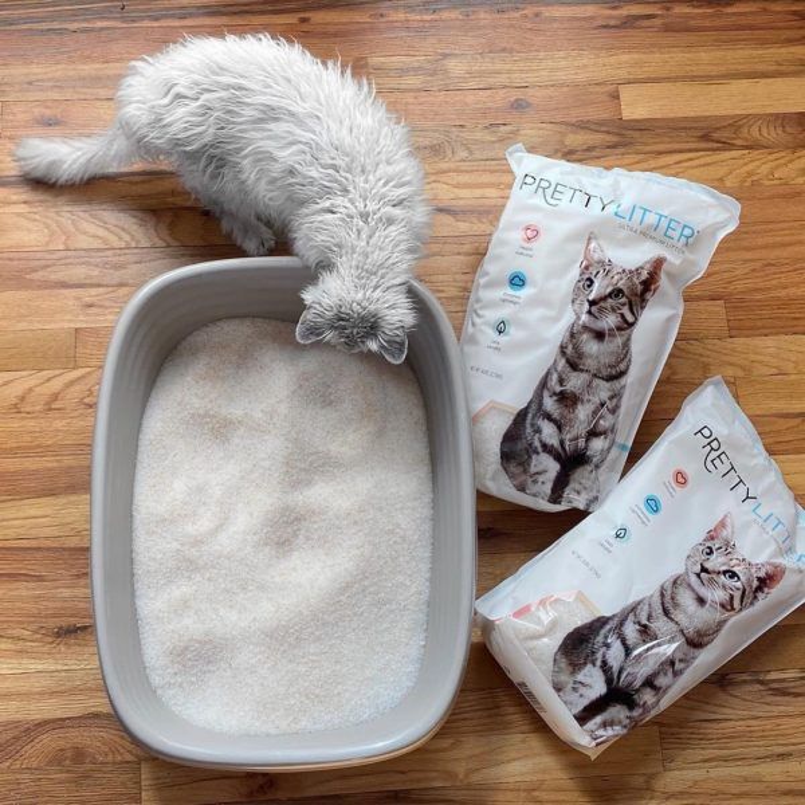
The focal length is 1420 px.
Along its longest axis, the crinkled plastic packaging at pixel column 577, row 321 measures 0.34 m.
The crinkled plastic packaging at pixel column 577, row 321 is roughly 0.20 m across.
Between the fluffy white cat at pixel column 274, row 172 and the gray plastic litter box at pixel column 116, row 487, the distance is 0.33 m.
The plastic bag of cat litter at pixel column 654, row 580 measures 0.19 m across.
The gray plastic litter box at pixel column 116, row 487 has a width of 0.37 m.
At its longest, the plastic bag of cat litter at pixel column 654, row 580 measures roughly 0.33 m.
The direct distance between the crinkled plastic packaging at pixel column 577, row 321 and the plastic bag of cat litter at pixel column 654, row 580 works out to 0.26 m.
